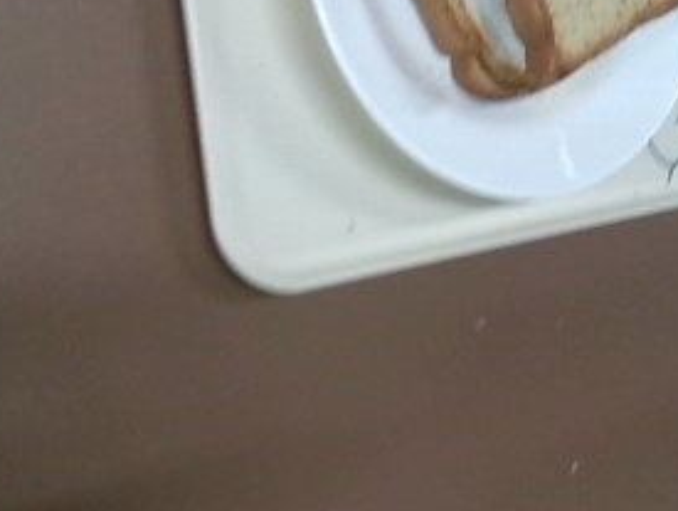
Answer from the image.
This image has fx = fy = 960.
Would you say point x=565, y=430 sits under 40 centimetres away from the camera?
No.
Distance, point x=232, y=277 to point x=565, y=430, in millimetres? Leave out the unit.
198
